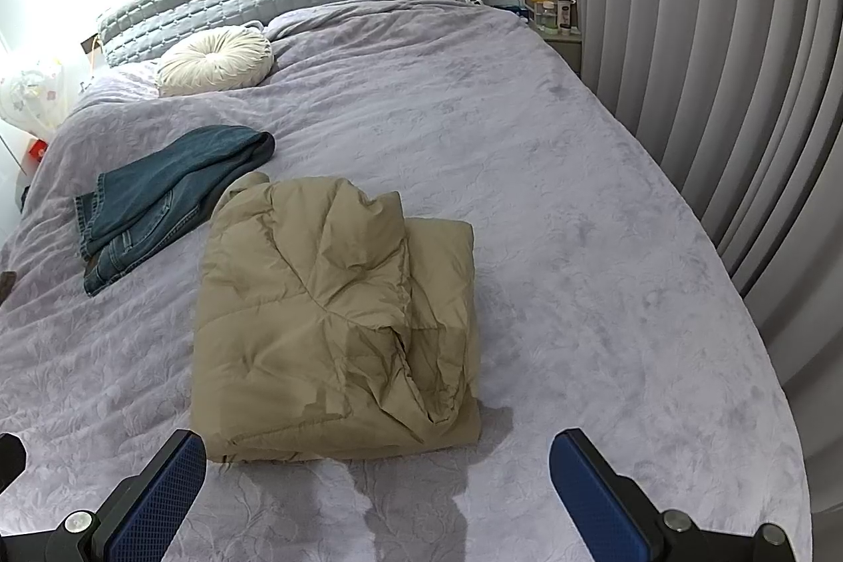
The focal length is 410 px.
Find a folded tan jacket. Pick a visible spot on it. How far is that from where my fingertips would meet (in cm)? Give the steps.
Where the fingertips would meet: pixel (380, 430), depth ≈ 12.9 cm
Folded tan jacket: pixel (335, 323), depth ≈ 36.0 cm
Ahead = object depth - fingertip depth = 36.0 - 12.9 = 23.1 cm
Right of the fingertips ≈ -3.8 cm
Down from the fingertips ≈ -3.2 cm
Total distance = sqrt(ahead^2 + right^2 + down^2) = sqrt(23.1^2 + (-3.8)^2 + (-3.2)^2) = 23.6 cm
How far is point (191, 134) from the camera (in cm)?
76.7
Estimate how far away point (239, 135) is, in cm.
72.6
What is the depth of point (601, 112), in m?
0.635
